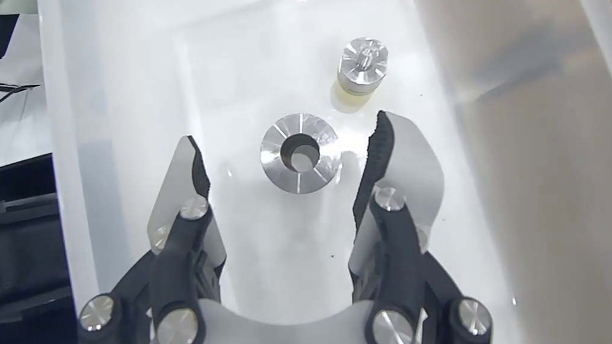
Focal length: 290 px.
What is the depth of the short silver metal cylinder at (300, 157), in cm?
13.4
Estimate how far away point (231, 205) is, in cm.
18.4
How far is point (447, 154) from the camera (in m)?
0.176
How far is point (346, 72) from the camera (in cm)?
14.1
